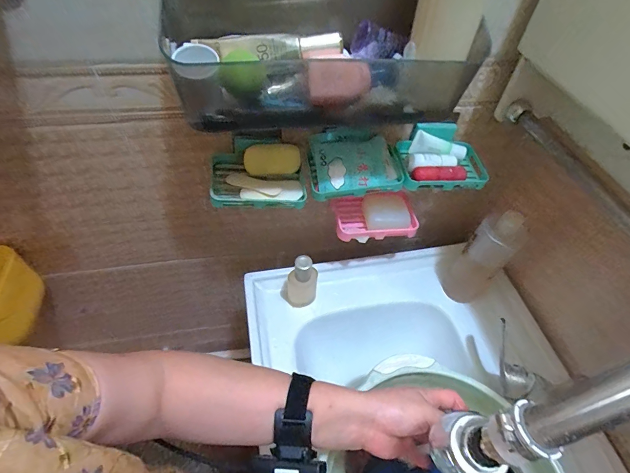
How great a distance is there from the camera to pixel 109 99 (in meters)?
0.417

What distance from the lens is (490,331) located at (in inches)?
24.46

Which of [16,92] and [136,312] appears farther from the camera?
[136,312]

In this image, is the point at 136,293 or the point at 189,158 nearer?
the point at 189,158

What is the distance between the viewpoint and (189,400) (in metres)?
0.322

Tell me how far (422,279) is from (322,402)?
1.266ft

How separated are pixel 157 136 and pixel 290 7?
233 mm

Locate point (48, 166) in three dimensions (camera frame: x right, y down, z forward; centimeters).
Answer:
(-36.1, -9.4, 47.5)

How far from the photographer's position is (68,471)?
0.203 meters

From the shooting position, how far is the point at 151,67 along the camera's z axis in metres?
0.395

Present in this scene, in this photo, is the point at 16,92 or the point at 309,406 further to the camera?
the point at 16,92

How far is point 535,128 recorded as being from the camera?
0.464 m

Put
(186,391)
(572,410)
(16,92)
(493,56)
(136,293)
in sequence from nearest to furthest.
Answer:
(572,410), (186,391), (16,92), (493,56), (136,293)

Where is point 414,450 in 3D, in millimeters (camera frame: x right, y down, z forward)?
(107, 230, 377)

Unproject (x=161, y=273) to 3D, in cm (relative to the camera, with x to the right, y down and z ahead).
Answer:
(-30.5, 7.3, 69.7)

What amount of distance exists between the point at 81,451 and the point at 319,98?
333mm

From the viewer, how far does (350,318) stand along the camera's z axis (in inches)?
24.50

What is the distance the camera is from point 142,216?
0.576 meters

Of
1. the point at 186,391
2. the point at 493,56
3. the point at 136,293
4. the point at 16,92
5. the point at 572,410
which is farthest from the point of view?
the point at 136,293

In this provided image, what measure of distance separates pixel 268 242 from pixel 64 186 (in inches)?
13.31

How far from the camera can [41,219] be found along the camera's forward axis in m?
0.547

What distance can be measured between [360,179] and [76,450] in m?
0.393

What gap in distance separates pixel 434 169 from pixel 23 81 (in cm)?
50.6
